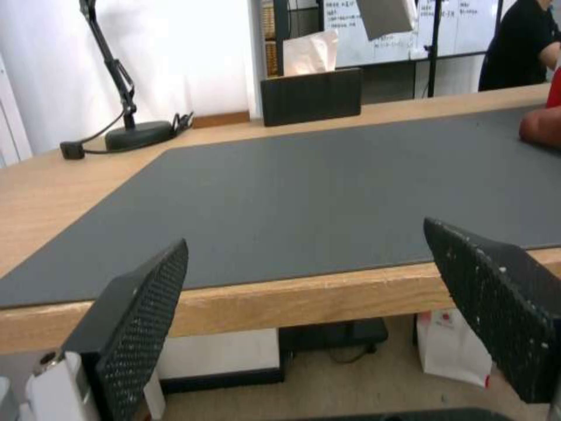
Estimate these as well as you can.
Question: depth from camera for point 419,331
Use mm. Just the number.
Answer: 1058

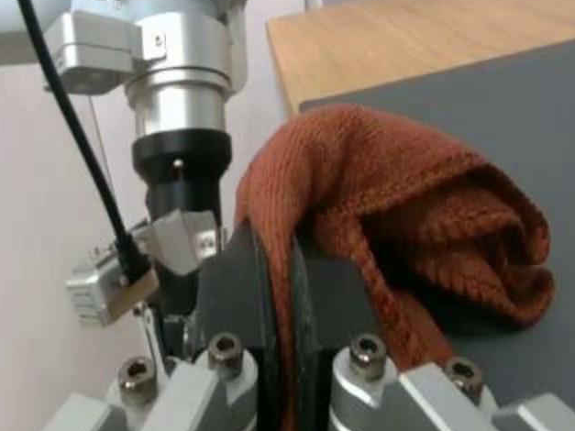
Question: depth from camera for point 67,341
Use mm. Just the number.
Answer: 886

